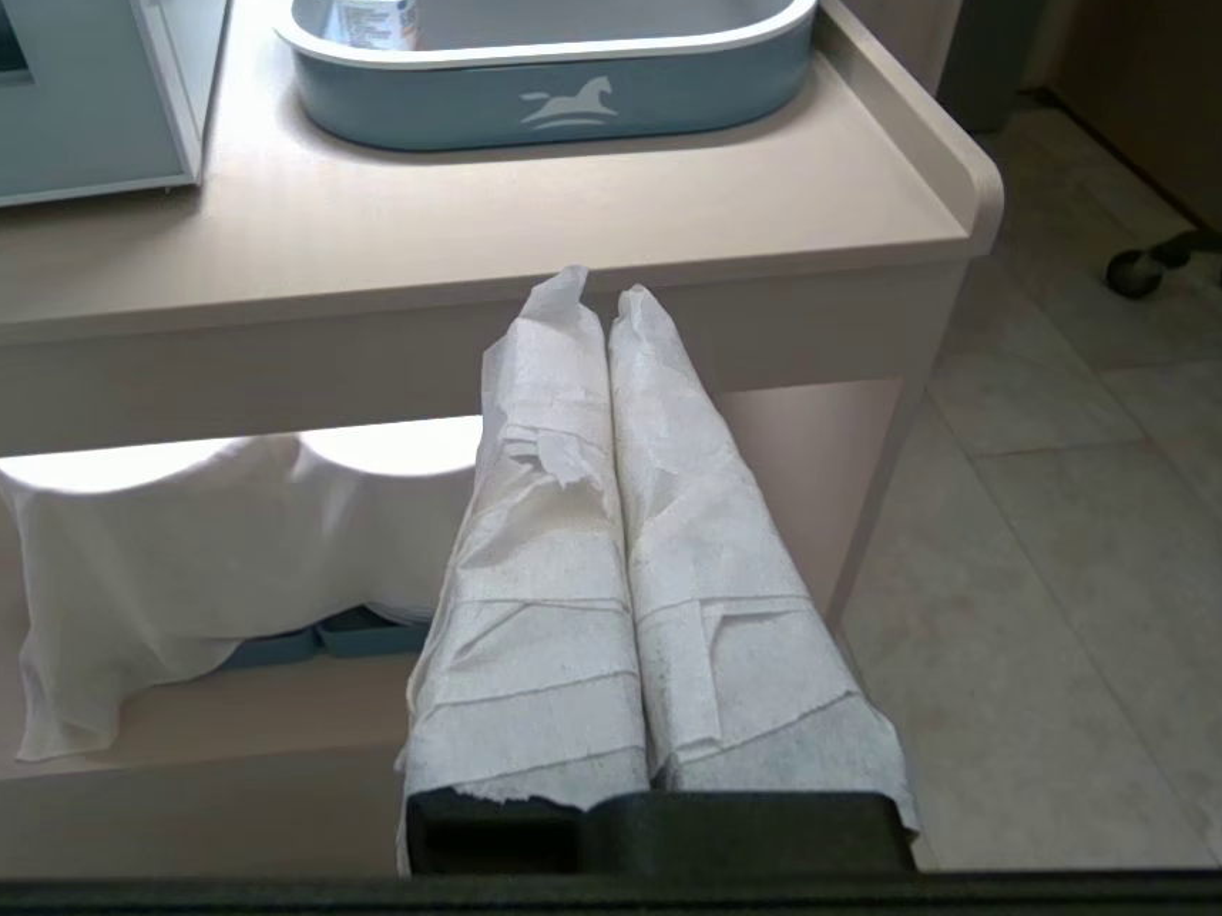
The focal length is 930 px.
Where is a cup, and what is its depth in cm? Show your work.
Position in the image: (375, 7)
Opposite edges: (327, 3), (416, 10)
Apparent size = √((416 − 327)² + (10 − 3)²) = 89 px
True size ≈ 5.6 cm
Depth = focal length × true size ÷ apparent size = 930 × 5.6 ÷ 89 = 58.5 cm
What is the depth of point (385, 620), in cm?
86.9
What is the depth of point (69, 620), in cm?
79.0
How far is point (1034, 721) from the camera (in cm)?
123.0
